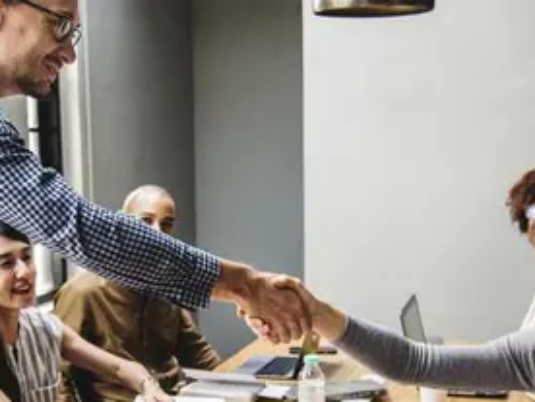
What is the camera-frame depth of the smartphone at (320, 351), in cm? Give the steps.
Edges: (288, 351), (337, 349)
True size across the line of sight ≈ 16.5 cm
Size in the image = √((337 − 288)² + (351 − 349)²) = 49 px
Focal length ≈ 940 px
Distance = focal length × true size ÷ size in the image = 940 × 16.5 ÷ 49 = 316.5 cm
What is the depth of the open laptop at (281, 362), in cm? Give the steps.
Edges: (236, 372), (317, 339)
True size across the line of sight ≈ 27.2 cm
Size in the image = √((317 − 236)² + (372 − 339)²) = 87 px
Distance = focal length × true size ÷ size in the image = 940 × 27.2 ÷ 87 = 293.9 cm
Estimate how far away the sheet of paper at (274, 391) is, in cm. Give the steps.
Edges: (257, 394), (287, 395)
True size across the line of sight ≈ 8.2 cm
Size in the image = √((287 − 257)² + (395 − 394)²) = 30 px
Distance = focal length × true size ÷ size in the image = 940 × 8.2 ÷ 30 = 256.9 cm
